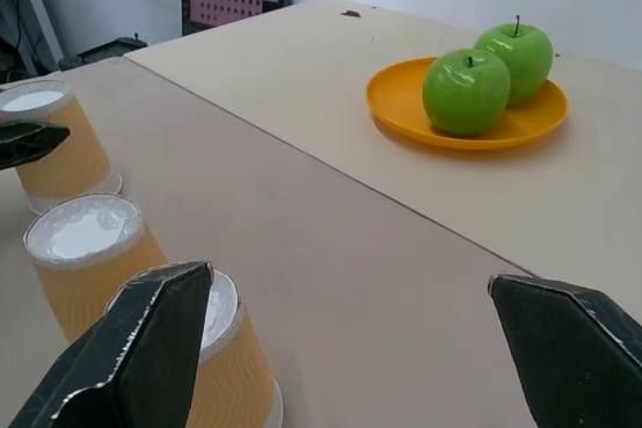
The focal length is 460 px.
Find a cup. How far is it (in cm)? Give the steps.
Position in the image: (89, 244)
Edges: (43, 286), (147, 227)
Apparent size = √((147 − 43)² + (286 − 227)²) = 120 px
True size ≈ 5.2 cm
Distance = focal length × true size ÷ apparent size = 460 × 5.2 ÷ 120 = 19.9 cm
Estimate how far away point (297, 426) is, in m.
0.232
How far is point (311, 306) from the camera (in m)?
0.294
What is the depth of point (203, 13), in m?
1.046
